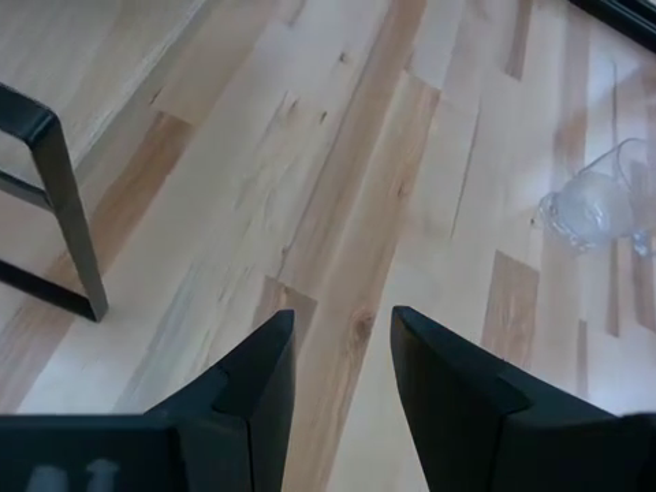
How far away does the spot at pixel 151,231 sit from the point where this was shot?
(A) 168mm
(B) 827mm
(C) 486mm
(D) 286mm
D
Say which is nearer to the lens: the spot at pixel 442,398 or the spot at pixel 295,142.
(A) the spot at pixel 295,142
(B) the spot at pixel 442,398
B
does the spot at pixel 479,137 sit further than 200mm away from the lens
(A) Yes
(B) No
A
I'm wondering how far the spot at pixel 442,398 is from the spot at pixel 295,142.
(A) 85mm
(B) 200mm
(C) 307mm
(D) 131mm
C
Estimate the distance between the camera and the spot at pixel 439,433.
(A) 49mm
(B) 79mm
(C) 30mm
(D) 128mm
B
Of the spot at pixel 114,155 and the spot at pixel 381,45, which is a longer way from the camera?
(A) the spot at pixel 114,155
(B) the spot at pixel 381,45
B
